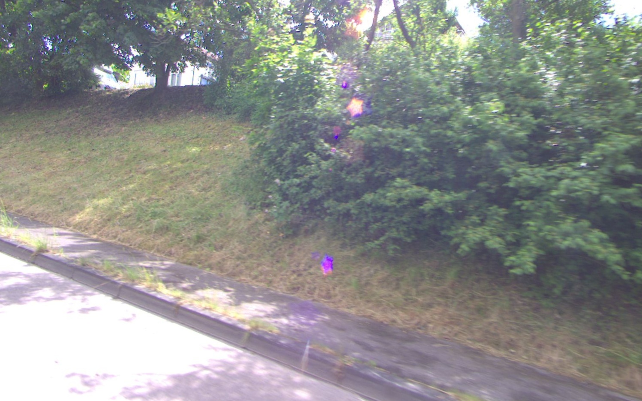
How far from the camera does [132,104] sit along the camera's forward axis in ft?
62.0

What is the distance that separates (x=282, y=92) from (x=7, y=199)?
757 centimetres

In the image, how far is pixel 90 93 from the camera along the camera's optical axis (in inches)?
935

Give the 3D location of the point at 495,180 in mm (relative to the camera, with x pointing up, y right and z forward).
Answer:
(234, 2092, 5038)

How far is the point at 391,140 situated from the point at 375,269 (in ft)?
5.51

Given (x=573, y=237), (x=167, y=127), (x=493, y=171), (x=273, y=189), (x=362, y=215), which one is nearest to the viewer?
(x=573, y=237)

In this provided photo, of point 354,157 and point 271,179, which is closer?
point 354,157

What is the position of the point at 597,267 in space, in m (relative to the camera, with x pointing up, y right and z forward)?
(-0.77, 3.31, 5.04)

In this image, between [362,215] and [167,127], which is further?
[167,127]

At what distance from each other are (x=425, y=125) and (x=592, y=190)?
2.07m

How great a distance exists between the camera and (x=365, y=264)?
5870 millimetres

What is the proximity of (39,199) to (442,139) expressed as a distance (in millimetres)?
9357

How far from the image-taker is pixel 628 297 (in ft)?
15.0

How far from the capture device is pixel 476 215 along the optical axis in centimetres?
512

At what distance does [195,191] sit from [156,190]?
1003 millimetres

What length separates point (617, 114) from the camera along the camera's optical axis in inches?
165

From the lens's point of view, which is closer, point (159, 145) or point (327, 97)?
point (327, 97)

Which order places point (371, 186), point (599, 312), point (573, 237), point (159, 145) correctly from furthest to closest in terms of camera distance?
point (159, 145)
point (371, 186)
point (599, 312)
point (573, 237)

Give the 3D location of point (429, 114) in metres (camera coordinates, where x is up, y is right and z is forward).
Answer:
(1.04, 1.37, 5.30)

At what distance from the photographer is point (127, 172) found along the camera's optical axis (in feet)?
34.8

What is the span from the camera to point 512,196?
16.5 ft

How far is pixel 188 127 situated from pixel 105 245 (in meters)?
7.81

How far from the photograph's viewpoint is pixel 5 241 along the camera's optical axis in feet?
21.6
